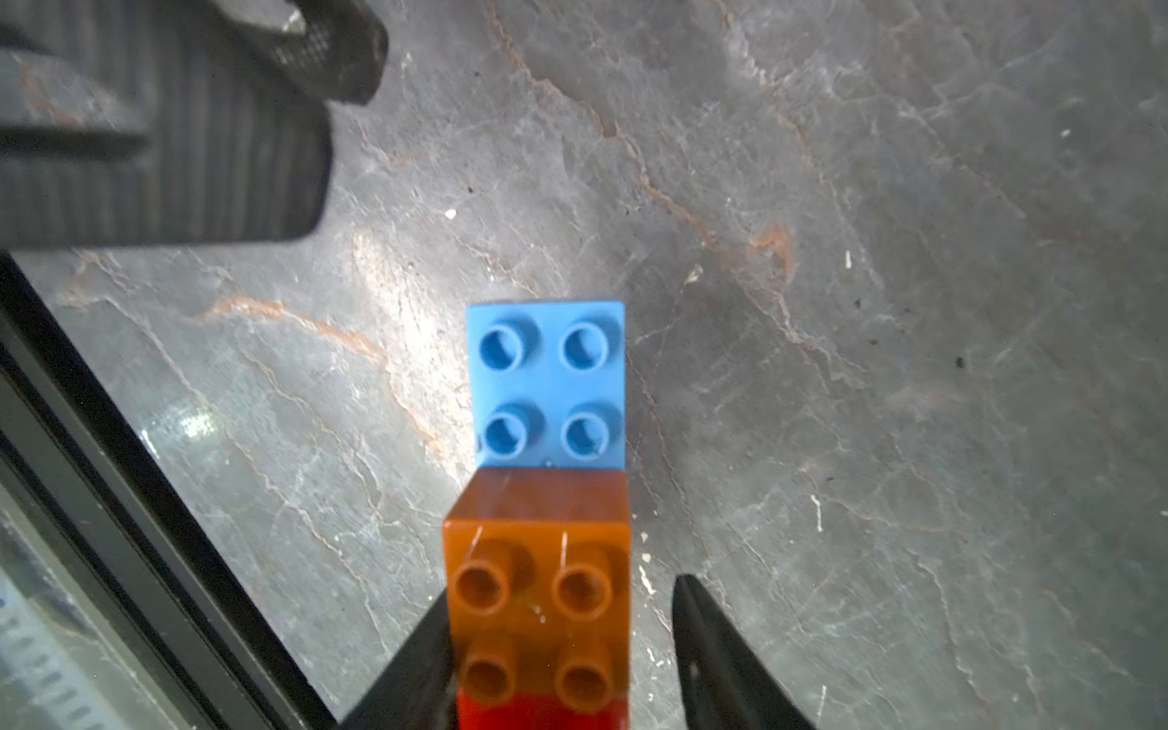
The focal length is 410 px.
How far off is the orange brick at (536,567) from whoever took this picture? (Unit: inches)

~2.7in.

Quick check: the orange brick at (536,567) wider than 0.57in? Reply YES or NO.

YES.

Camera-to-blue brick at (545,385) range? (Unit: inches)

~3.2in.

